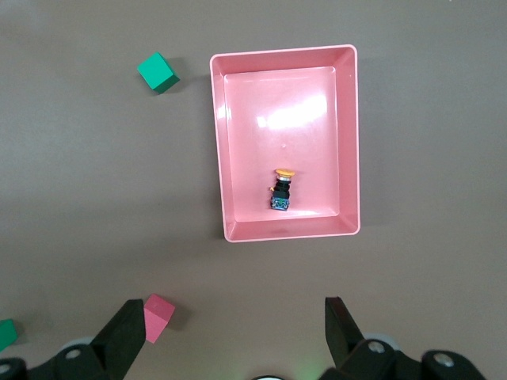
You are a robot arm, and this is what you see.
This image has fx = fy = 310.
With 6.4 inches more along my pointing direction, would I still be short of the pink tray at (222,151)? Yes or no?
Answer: Yes.
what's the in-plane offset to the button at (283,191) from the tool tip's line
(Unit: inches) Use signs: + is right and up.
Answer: [2.7, 0.3]
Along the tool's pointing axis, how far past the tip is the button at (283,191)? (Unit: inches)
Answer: 17.4
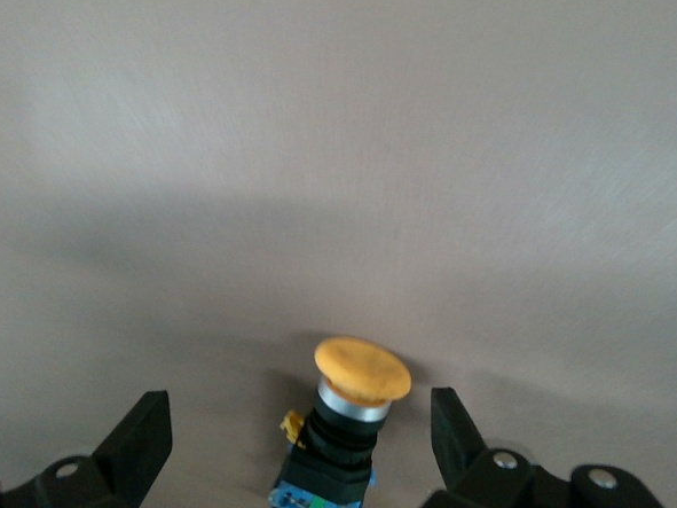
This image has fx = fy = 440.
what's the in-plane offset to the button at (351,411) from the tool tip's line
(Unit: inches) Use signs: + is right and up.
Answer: [0.7, -0.3]
